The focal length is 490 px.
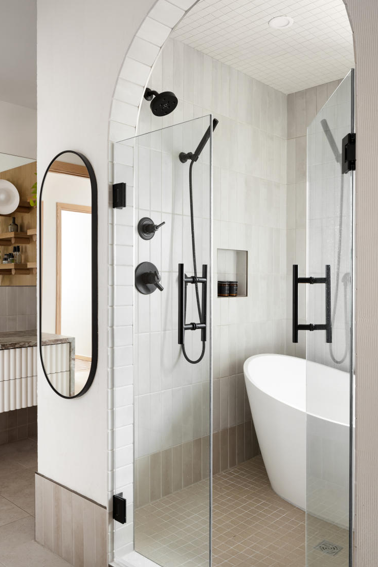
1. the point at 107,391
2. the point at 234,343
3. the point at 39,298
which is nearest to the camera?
the point at 107,391

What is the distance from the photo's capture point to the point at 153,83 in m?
2.82

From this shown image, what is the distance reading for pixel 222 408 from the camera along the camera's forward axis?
3335 mm

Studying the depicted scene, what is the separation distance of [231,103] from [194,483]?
8.35 feet

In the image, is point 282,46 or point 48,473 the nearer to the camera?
point 48,473

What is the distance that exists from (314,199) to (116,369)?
1062mm

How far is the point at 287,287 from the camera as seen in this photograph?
12.6ft

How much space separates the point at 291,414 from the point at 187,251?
1314 mm

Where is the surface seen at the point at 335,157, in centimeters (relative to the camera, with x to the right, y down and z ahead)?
(48, -41, 161)

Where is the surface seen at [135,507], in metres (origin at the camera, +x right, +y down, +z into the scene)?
(-0.22, 0.94, 2.05)

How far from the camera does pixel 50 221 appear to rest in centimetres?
232

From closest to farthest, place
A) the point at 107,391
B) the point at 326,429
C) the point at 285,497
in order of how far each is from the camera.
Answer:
1. the point at 326,429
2. the point at 107,391
3. the point at 285,497

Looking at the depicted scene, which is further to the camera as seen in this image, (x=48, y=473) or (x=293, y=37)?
(x=293, y=37)

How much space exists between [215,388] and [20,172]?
233cm

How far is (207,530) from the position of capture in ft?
5.81

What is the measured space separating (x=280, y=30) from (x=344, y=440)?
2.39 m

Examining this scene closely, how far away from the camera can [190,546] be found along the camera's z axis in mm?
1819

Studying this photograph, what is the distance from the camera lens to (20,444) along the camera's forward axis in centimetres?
408

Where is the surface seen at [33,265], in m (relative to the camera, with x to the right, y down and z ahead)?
(-1.25, -0.15, 3.92)

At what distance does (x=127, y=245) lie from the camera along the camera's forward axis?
2091 mm

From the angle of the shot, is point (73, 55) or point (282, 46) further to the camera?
point (282, 46)

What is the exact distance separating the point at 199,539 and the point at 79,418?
73cm

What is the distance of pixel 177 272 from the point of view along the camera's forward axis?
5.96 ft
